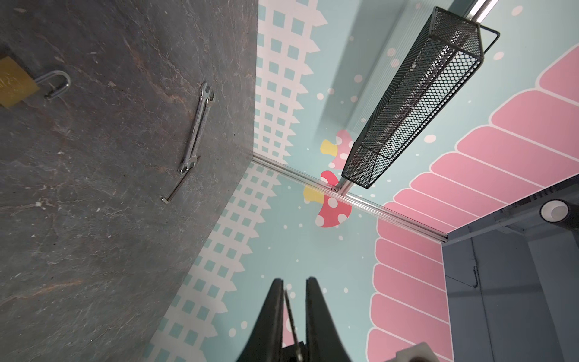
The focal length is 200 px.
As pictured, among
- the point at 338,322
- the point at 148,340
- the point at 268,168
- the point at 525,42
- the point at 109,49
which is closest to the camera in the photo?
the point at 109,49

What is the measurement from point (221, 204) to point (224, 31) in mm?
500

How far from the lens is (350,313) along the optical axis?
2.314ft

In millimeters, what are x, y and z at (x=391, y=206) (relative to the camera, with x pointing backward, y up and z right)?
(-909, -133, 441)

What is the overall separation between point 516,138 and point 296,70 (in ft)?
2.024

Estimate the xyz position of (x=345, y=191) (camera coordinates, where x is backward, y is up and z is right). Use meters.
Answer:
(-0.888, -0.068, 0.228)

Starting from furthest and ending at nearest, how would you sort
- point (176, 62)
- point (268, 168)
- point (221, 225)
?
point (268, 168) → point (221, 225) → point (176, 62)

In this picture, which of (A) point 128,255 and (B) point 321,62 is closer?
(A) point 128,255

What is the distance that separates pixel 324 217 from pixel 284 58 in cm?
59.0

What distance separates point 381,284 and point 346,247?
174mm

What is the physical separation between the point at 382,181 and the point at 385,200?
125 millimetres

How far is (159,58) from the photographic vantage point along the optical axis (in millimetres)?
257

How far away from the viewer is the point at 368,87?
55.8cm

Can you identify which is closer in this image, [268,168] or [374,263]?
[374,263]

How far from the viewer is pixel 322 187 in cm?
93.2

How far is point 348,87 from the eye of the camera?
1.891ft

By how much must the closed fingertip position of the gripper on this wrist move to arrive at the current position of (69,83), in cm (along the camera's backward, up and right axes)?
(-8.3, 12.5, -19.6)

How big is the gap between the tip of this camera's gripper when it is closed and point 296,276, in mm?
706

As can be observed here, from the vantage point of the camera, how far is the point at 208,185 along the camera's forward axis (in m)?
0.545

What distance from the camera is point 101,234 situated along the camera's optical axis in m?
0.269

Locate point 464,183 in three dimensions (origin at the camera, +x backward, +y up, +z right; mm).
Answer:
(-692, -29, 588)

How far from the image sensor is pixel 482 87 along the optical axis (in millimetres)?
478

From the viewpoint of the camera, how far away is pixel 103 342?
0.355 meters

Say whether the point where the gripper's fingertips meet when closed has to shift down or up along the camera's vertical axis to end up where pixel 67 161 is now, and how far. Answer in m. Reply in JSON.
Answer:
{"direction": "up", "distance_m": 0.063}

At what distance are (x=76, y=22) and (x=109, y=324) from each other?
428mm

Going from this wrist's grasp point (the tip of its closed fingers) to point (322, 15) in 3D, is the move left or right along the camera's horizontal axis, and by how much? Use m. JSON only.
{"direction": "right", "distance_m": 0.068}

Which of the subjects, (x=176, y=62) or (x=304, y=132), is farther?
(x=304, y=132)
